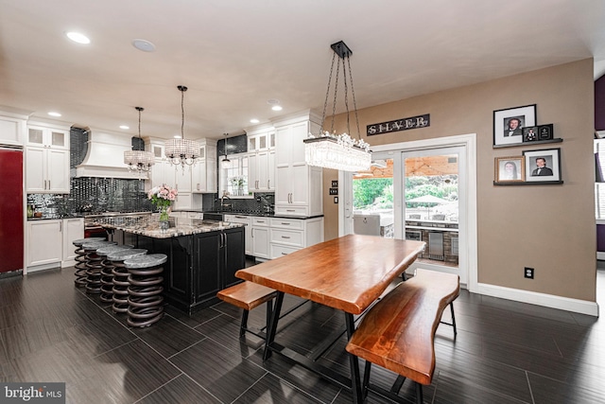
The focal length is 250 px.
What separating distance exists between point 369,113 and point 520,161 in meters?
2.24

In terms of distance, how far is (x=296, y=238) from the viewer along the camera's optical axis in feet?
14.6

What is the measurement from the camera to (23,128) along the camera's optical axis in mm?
4344

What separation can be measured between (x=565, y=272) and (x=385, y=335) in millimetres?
2909

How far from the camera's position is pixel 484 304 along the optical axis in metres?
3.05

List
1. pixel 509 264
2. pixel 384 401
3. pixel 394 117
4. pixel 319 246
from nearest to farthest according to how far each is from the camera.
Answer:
pixel 384 401 < pixel 319 246 < pixel 509 264 < pixel 394 117

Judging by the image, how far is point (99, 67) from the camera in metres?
2.92

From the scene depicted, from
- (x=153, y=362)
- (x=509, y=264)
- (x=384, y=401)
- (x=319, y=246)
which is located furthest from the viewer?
(x=509, y=264)

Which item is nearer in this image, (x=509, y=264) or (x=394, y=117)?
(x=509, y=264)

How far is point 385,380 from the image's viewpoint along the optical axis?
5.95ft

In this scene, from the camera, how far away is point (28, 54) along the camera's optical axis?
2613 mm

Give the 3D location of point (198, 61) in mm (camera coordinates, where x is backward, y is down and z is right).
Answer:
(-2826, -1592, -1189)

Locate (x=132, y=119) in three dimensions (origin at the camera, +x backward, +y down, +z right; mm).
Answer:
(-4895, -1621, -3344)

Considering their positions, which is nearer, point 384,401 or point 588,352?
point 384,401

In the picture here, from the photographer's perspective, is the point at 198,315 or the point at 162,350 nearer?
the point at 162,350

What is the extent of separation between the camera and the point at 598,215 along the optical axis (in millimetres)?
4836

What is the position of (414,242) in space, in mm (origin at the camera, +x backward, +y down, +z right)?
(-2811, 460, 1268)

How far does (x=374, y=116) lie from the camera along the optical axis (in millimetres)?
4262

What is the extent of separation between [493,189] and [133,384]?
14.1 ft

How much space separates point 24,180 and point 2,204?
1.65ft

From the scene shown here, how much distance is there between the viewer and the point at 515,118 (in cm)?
313

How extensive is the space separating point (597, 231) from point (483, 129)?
402 cm

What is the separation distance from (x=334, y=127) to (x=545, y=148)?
9.92ft
